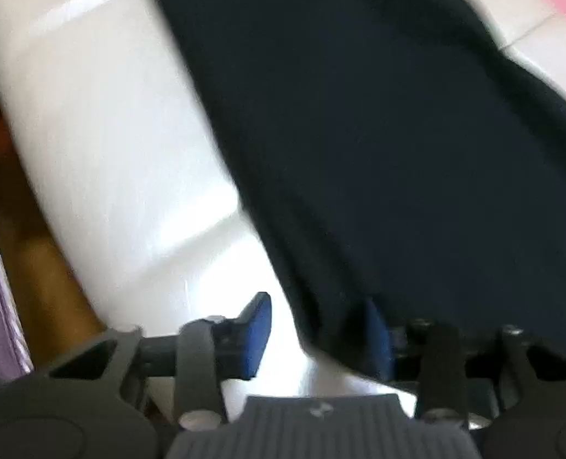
Operator: The spot at pixel column 332, row 278 — depth? Tell me briefly.
Robot: That's 6.9 inches.
Operator: Give the depth of the spot at pixel column 41, row 110 relative to the camera. Tell me briefly.
Robot: Maybe 8.2 inches.
Operator: Which object has the greater depth, the spot at pixel column 291, row 1 or the spot at pixel column 281, row 263? Tell me briefly.
Robot: The spot at pixel column 291, row 1 is deeper.
Operator: Checking: how far is the spot at pixel column 441, row 246 from my camera right now? Tell me briefly.
Robot: It's 7.9 inches away.
Operator: What depth would a depth sensor at the camera report for the spot at pixel column 532, row 213? Tell me briefly.
Robot: It's about 8.2 inches away.
Operator: Determine whether the spot at pixel column 154, row 139 is positioned at a distance of less than 3.8 inches from the camera. Answer yes or no.
Robot: No.
Operator: Give me the direct distance from the spot at pixel column 41, row 110 to the spot at pixel column 281, row 263. Tell me briefly.
Robot: About 6.7 inches apart.
